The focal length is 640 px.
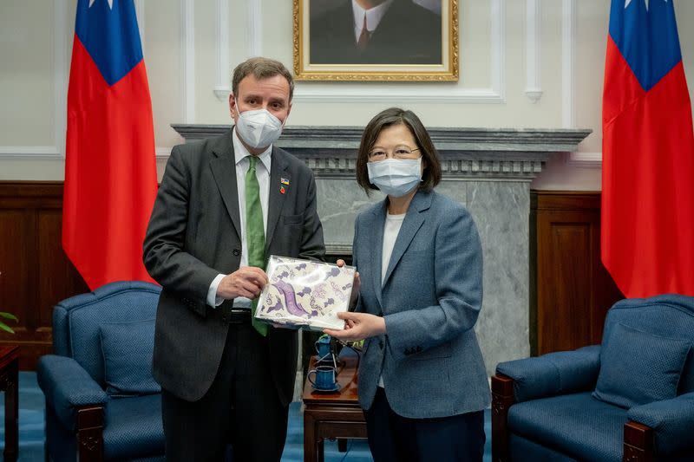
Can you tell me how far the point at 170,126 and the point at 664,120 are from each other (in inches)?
121

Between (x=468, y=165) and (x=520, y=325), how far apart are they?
107 centimetres

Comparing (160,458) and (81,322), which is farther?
(81,322)

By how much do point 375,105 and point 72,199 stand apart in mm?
1972

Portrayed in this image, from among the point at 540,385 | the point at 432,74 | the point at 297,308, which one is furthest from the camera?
the point at 432,74

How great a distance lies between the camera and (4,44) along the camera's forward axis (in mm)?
4297

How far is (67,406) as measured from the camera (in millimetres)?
2404

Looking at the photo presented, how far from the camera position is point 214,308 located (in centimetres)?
162

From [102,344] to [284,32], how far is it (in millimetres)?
2331

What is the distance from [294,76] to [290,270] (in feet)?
9.04

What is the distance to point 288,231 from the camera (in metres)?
1.74

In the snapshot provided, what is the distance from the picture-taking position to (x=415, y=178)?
5.58ft

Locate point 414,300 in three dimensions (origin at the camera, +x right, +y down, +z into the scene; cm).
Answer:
(17, 18, 163)

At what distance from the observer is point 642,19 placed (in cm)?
384

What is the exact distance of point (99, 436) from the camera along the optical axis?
239 centimetres

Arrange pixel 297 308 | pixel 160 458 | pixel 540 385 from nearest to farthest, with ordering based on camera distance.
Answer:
pixel 297 308
pixel 160 458
pixel 540 385

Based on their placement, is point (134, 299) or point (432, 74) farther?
point (432, 74)

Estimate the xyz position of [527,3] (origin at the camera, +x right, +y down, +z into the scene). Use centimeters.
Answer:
(117, -148, 416)

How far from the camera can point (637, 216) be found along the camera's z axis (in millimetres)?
3809

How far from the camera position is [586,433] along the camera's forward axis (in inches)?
100.0

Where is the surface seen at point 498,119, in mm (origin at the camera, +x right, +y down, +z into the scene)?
(988, -730, 4191)

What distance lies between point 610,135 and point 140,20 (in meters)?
3.06
